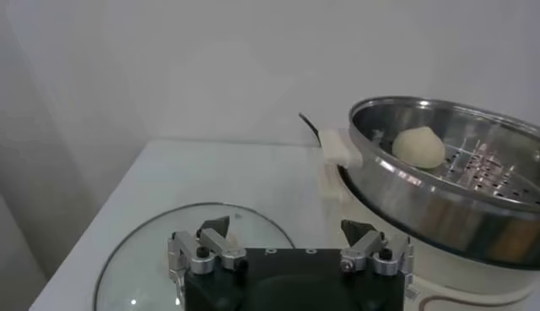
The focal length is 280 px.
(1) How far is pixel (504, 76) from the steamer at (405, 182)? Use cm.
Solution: 63.8 centimetres
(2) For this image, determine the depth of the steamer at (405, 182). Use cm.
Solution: 28.2 centimetres
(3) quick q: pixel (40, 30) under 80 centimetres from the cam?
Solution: yep
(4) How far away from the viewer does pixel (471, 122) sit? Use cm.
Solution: 44.4 centimetres
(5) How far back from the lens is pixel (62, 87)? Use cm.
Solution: 62.5 centimetres
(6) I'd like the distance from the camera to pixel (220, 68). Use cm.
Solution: 62.4 centimetres
